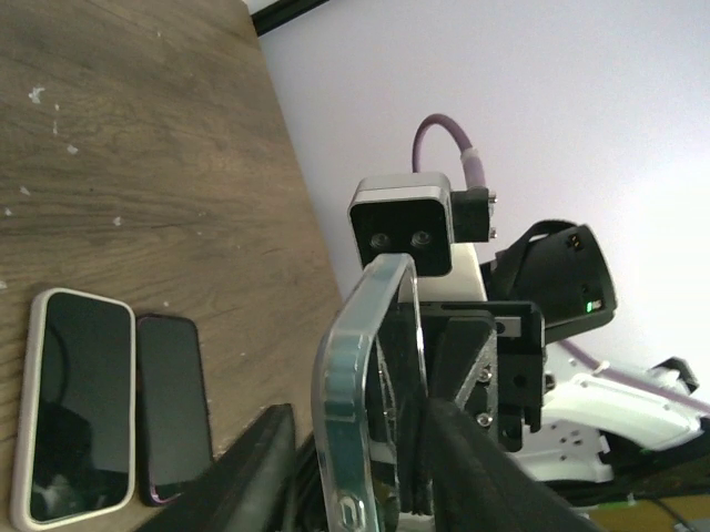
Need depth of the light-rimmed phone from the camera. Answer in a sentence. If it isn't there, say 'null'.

Relative to the camera, the light-rimmed phone sits at a depth of 29.0 cm.

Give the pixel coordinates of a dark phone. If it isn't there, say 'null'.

x=172, y=405

